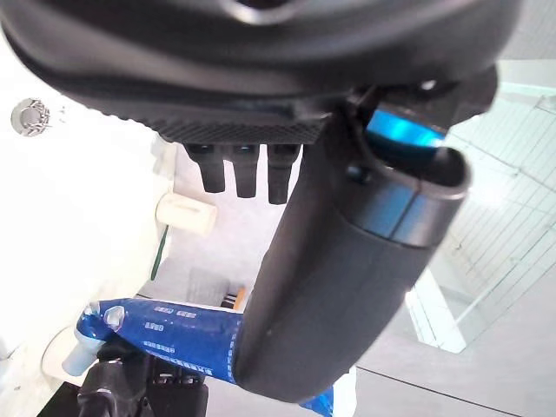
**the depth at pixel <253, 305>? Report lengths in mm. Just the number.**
69

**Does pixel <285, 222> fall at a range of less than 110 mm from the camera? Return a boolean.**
True

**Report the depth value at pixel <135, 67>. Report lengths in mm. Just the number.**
46

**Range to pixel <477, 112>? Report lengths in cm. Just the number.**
4.7

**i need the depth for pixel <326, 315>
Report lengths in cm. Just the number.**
5.2

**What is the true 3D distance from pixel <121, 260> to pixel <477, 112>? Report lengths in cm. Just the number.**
64.3

